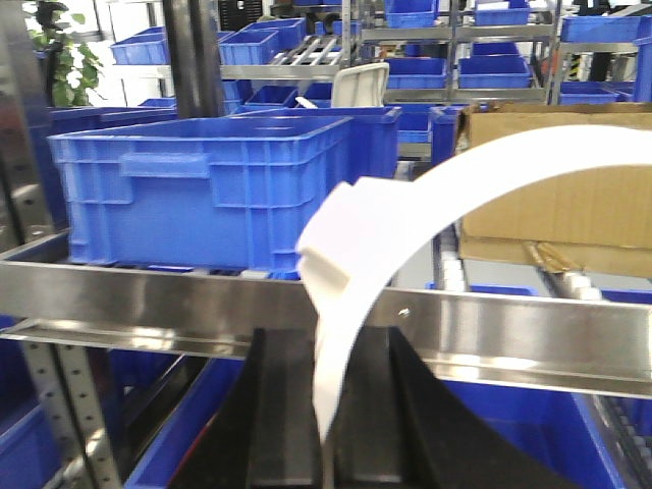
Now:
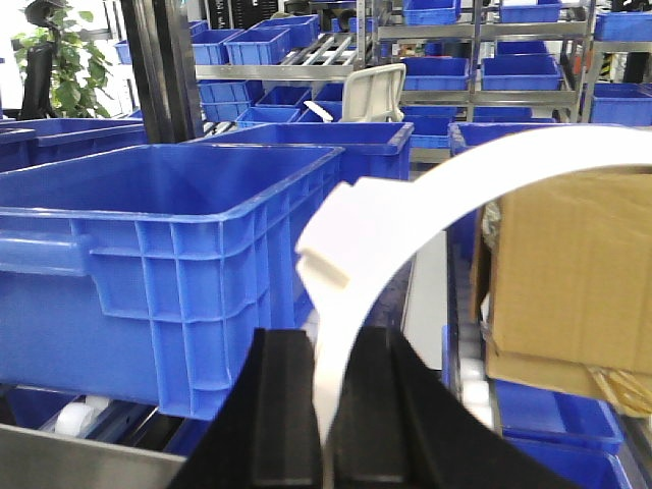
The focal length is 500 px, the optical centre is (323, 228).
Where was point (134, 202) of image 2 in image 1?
hidden
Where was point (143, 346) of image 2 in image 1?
[238, 228]
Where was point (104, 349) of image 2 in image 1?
[211, 232]
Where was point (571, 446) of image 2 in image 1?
hidden
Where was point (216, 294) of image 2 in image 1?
[289, 189]
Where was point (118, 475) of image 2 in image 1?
[236, 294]
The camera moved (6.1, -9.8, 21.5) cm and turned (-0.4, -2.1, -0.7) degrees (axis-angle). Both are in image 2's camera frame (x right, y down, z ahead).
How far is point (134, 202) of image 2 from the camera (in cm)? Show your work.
Same point in image 1: hidden, so can't triangulate
Depth: about 75.8 cm
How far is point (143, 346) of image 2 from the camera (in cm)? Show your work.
Same point in image 1: (238, 228)
Lens distortion: small
Without the rotation = (238, 228) rotated by (0.4, 2.1, 0.7) degrees = (257, 224)
Disparity in y = 224 - 346 = -122 px
Pixels from centre = 224 - 228 = -4 px
Depth = (focal length * move down - pixels from centre * move ahead) / disparity = (500 * (-9.8) - (-4) * 21.5) / (-122) = (-4900 - (-86)) / (-122) = -4814 / (-122) = 39.5 cm
